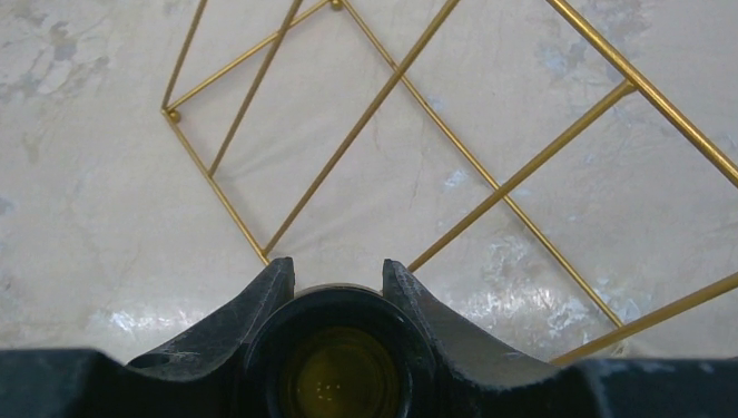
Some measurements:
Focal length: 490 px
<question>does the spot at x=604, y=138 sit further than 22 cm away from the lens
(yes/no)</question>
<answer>yes</answer>
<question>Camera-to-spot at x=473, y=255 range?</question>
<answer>Looks like 39.2 cm.</answer>
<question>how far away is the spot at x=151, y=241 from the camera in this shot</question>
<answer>Depth: 41.6 cm.</answer>
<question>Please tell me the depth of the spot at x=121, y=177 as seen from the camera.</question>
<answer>Its depth is about 43.3 cm.</answer>
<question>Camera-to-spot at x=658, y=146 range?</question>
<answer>I'd say 40.2 cm.</answer>
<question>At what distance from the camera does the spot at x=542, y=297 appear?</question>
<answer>It's roughly 38.0 cm from the lens.</answer>
